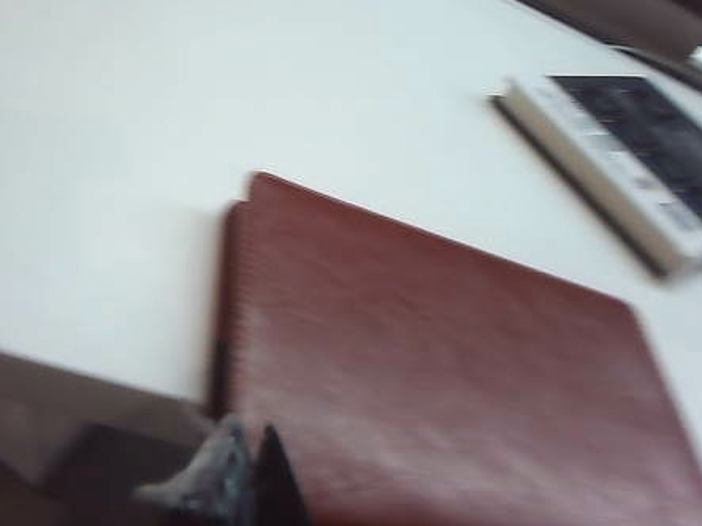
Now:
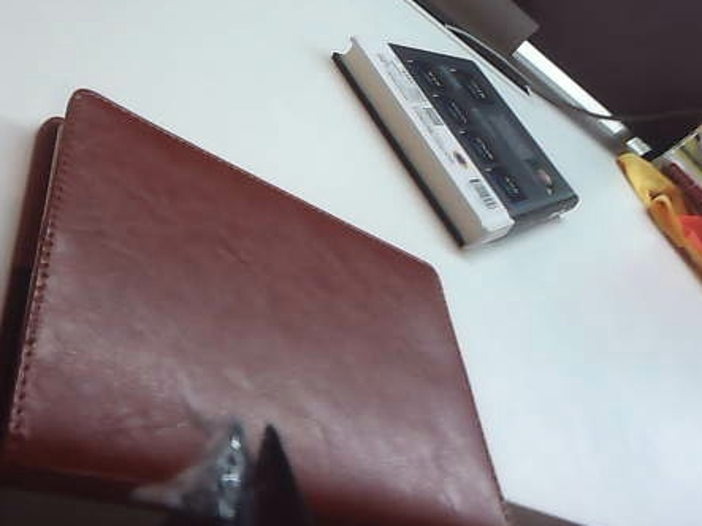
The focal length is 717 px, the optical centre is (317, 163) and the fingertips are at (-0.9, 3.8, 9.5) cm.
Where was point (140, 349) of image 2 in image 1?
[335, 412]
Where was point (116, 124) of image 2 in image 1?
[290, 199]
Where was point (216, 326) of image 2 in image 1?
[405, 384]
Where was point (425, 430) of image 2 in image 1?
[641, 479]
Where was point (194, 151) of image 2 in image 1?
[364, 214]
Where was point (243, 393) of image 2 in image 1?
[441, 451]
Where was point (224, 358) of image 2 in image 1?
[417, 417]
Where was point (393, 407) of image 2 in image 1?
[602, 458]
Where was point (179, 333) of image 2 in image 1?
[370, 394]
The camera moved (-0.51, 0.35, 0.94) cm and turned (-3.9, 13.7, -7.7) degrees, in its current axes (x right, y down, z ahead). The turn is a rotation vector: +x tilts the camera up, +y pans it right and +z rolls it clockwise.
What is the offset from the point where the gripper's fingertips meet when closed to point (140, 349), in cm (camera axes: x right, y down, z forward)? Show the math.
Same point in image 1: (335, 412)
Lens distortion: small
Corrected for the turn = (335, 412) rotated by (3.9, -13.7, 7.7) degrees = (132, 353)
Parallax in x = 132 − 140 = -8 px, too small to triangulate
Depth by eye ≈ 22.9 cm
Right of the camera = (x − centre x) × depth / focal length = (140 − 317) × 22.9 / 717 = -5.7 cm
Down from the camera = (y − centre y) × depth / focal length = (349 − 163) × 22.9 / 717 = 5.9 cm
Offset = (right, down, depth) − fingertips = (-5.7, 5.9, 22.9) − (-0.9, 3.8, 9.5) = (-4.8, 2.1, 13.4) cm
Would the fingertips close on that exact spot? no
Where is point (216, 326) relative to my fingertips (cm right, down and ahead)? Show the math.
Same point in image 1: (405, 384)
Lens distortion: small
Corrected for the turn = (405, 384) rotated by (3.9, -13.7, 7.7) degrees = (206, 330)
Parallax in x = 206 − 216 = -10 px
Pixels from centre = 206 − 317 = -111 px
Depth = (focal length × move right − pixels from centre × move ahead) / parallax = (717 × (-0.51) − (-111) × 0.94) / (-10) = (-365.67 − (-104.34)) / (-10) = -261.33 / (-10) = 26.1 cm
Right of the camera = (x − centre x) × depth / focal length = (216 − 317) × 26.1 / 717 = -3.7 cm
Down from the camera = (y − centre y) × depth / focal length = (326 − 163) × 26.1 / 717 = 5.9 cm
Offset = (right, down, depth) − fingertips = (-3.7, 5.9, 26.1) − (-0.9, 3.8, 9.5) = (-2.8, 2.1, 16.6) cm
Would the fingertips close on that exact spot? no
